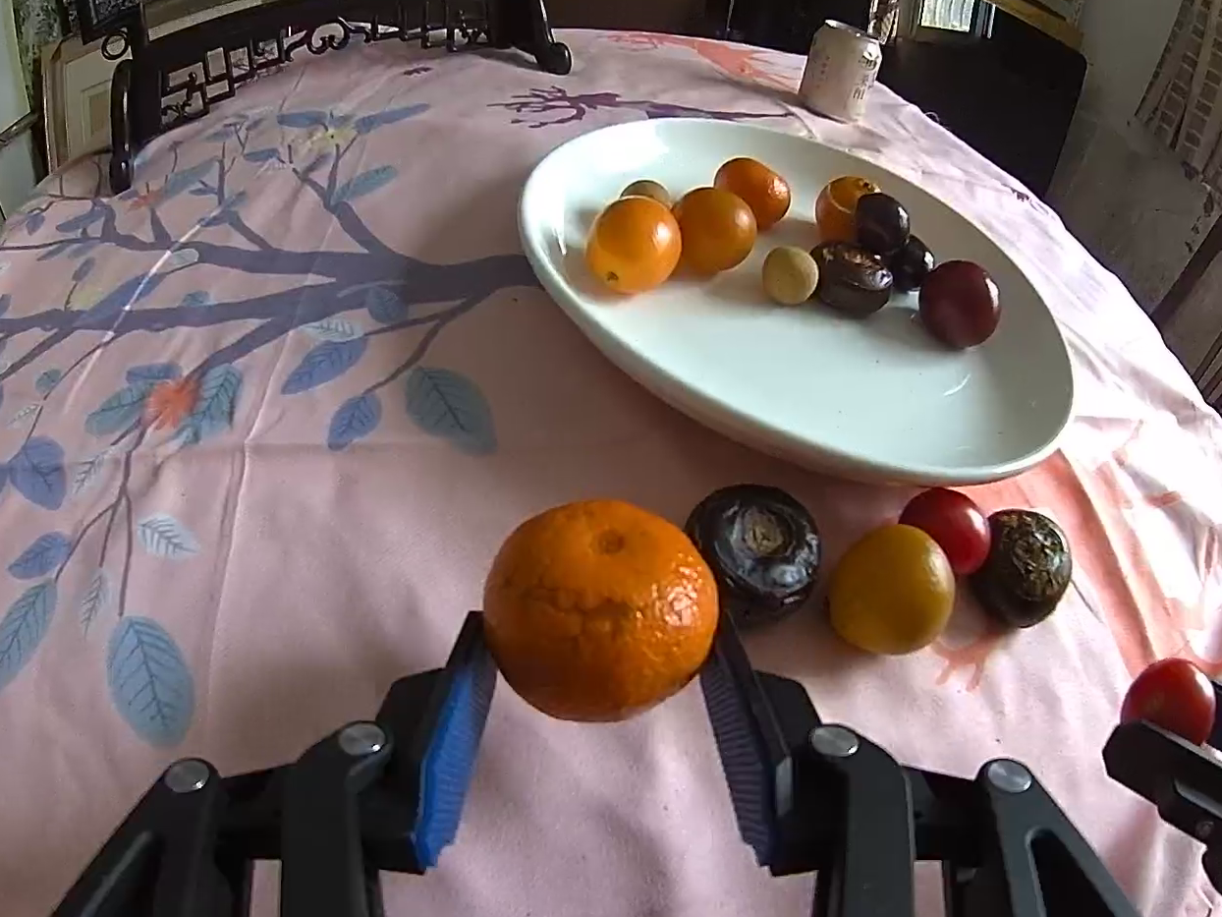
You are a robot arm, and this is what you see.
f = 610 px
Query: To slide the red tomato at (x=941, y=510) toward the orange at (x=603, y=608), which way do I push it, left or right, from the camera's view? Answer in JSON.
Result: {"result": "left"}
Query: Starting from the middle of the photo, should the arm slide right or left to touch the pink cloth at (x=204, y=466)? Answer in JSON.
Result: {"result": "left"}
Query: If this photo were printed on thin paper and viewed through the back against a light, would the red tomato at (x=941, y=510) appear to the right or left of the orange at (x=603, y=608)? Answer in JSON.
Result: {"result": "left"}
